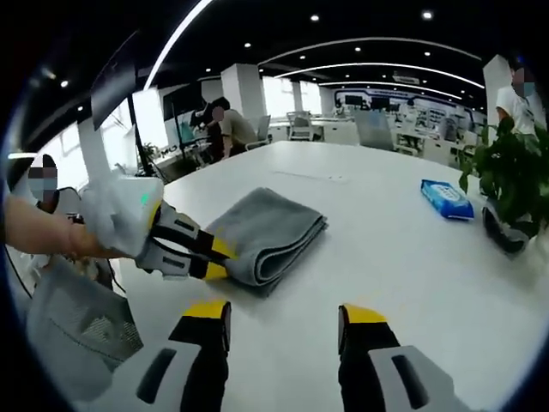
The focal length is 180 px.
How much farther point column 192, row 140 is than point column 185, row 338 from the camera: 1575 mm.
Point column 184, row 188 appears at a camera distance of 636 mm.
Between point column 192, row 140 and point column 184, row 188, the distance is 1362 mm.
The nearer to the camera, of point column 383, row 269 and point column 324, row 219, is point column 383, row 269.
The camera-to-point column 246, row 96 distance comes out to 3309 mm.
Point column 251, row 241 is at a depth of 257 mm.
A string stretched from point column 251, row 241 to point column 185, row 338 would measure 196 mm.
